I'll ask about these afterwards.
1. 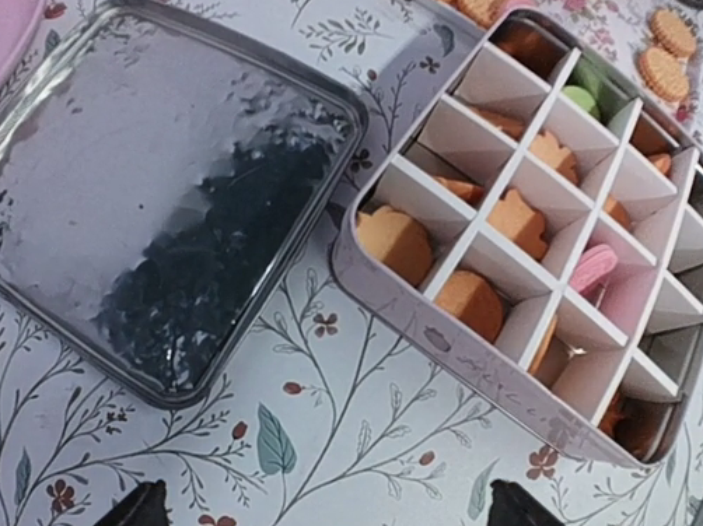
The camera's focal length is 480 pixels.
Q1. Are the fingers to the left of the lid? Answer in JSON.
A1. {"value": false}

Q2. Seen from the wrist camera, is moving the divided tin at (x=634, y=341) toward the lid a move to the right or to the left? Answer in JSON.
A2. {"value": "left"}

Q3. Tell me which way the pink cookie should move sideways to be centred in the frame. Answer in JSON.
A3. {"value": "left"}

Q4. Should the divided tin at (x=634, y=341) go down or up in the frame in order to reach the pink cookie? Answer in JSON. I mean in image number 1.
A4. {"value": "up"}

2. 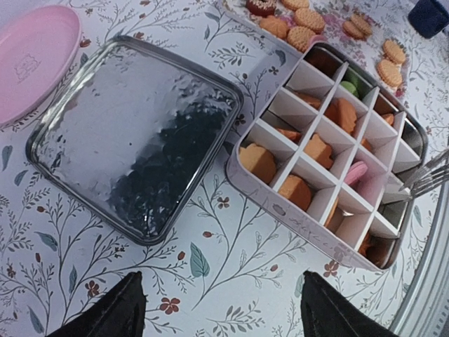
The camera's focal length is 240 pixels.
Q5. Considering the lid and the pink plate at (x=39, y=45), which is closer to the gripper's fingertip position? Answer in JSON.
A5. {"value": "lid"}

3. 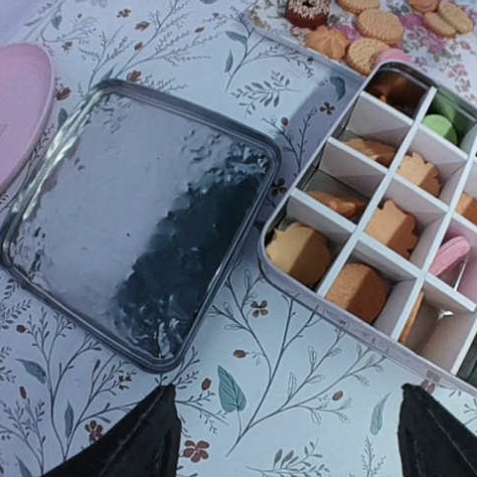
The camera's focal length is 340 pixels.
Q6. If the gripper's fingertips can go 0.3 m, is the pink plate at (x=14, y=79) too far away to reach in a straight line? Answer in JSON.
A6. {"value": true}

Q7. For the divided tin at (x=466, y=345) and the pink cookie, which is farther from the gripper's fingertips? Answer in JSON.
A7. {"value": "pink cookie"}

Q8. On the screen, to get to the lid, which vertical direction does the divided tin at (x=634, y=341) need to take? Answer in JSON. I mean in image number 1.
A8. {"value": "up"}

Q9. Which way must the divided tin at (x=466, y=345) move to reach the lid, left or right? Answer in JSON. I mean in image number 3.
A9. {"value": "left"}

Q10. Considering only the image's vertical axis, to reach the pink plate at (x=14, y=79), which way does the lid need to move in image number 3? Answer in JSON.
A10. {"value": "up"}

